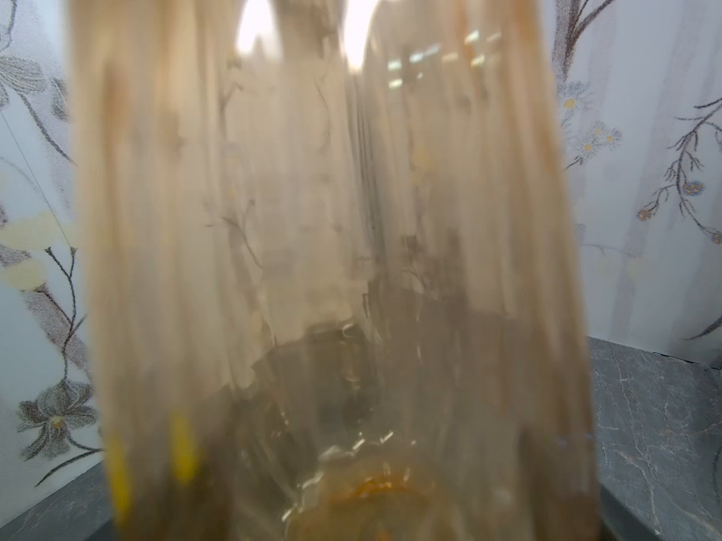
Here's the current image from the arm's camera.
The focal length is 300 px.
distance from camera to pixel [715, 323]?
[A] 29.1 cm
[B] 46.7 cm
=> B
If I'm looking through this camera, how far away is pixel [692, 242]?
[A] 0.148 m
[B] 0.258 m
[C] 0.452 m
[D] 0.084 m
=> C
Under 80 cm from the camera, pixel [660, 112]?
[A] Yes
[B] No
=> A
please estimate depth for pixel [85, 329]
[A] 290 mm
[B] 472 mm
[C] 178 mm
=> B
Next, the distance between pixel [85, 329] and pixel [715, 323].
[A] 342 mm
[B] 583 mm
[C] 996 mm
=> C
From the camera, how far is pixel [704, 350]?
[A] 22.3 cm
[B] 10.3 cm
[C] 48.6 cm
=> C
